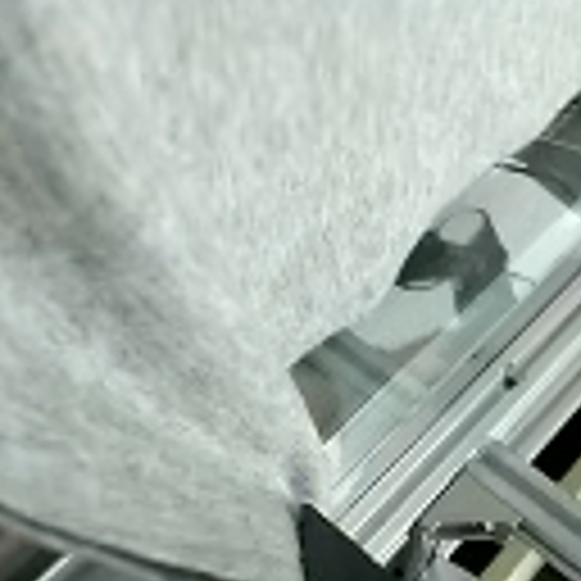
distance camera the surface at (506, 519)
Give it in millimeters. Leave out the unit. 417
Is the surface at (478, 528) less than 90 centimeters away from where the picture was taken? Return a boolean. true
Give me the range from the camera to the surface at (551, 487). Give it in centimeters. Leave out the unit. 42.2
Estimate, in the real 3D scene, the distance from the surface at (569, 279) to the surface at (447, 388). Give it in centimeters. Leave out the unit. 10.0
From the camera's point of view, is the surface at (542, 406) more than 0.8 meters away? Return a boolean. false
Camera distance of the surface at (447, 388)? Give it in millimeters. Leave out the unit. 397
